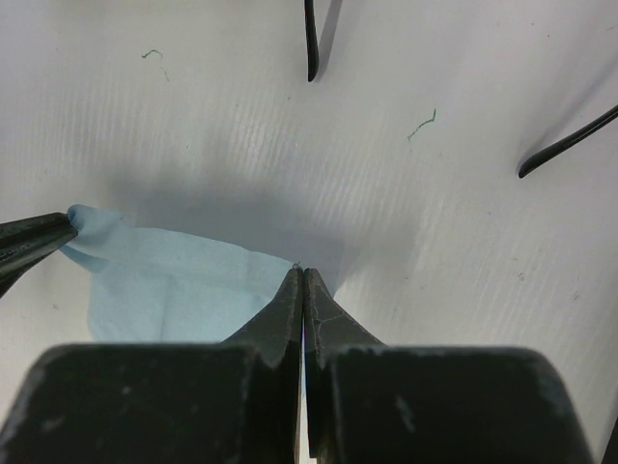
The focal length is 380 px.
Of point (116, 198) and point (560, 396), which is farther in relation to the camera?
point (116, 198)

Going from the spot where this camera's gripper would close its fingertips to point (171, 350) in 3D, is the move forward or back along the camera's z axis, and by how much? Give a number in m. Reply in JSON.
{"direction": "back", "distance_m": 0.115}

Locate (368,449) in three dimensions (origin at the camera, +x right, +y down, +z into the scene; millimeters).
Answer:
(5, 17, 29)

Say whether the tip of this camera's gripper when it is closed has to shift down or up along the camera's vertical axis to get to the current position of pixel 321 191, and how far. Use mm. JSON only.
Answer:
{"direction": "up", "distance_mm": 37}

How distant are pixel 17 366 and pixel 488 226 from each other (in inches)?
11.58

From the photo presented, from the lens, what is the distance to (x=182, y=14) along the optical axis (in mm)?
176

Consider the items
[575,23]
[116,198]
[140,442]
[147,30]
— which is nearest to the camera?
[140,442]

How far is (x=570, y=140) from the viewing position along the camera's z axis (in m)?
0.149

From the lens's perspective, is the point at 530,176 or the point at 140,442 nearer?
the point at 140,442

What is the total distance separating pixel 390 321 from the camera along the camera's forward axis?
0.190m

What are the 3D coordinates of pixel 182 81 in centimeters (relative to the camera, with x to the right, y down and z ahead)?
(-6.2, -7.4, 18.3)

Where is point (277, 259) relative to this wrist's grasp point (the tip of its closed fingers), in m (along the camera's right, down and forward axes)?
(-0.013, -0.004, 0.032)

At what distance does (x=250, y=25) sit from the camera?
0.564ft

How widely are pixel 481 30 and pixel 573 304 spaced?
128 millimetres

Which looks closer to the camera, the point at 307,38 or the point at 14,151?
the point at 307,38

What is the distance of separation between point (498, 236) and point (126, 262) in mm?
179

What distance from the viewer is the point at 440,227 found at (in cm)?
17.6

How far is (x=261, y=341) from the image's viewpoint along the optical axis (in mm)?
79

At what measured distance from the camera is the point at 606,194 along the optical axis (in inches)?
6.31

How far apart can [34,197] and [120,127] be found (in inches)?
2.78

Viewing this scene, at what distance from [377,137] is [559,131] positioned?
0.077 m

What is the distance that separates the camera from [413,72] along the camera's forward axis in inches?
6.45

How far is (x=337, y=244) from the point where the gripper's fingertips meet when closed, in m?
0.042

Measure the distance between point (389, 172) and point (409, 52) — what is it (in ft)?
0.171

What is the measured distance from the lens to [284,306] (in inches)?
4.03

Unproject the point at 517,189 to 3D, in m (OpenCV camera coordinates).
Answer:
(0.092, -0.019, 0.166)

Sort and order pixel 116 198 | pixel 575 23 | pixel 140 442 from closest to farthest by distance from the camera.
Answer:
pixel 140 442, pixel 575 23, pixel 116 198
